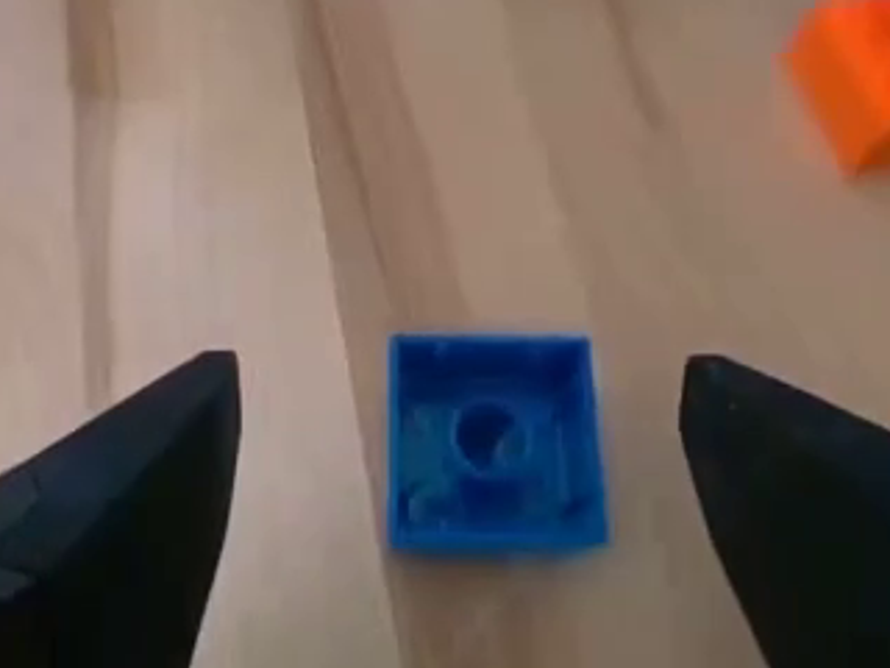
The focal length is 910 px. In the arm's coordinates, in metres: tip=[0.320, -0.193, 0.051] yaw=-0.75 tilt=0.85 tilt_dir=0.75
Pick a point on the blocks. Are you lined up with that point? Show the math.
Blocks: at (496, 446)
Going straight down, the gripper lands at: (428, 480)
Offset right in the image ≈ 0.012 m
Offset up in the image ≈ 0.005 m
Image right, in the arm's axes = (cos(yaw), sin(yaw)) = (cos(-0.75), sin(-0.75)) = (0.732, -0.682)
Image up, in the arm's axes = (-sin(yaw), cos(yaw)) = (0.682, 0.732)
Move = offset right × image right + offset up × image up = 0.012 × (0.732, -0.682) + 0.005 × (0.682, 0.732) = (0.012, -0.005) m
Target = tip + move = (0.320, -0.193) + (0.012, -0.005) = (0.332, -0.198) m
Distance to move = √(0.012² + (-0.005)²) = 0.013 m
Lined up (within 0.02 m)? 0.013 < 0.02, so yes
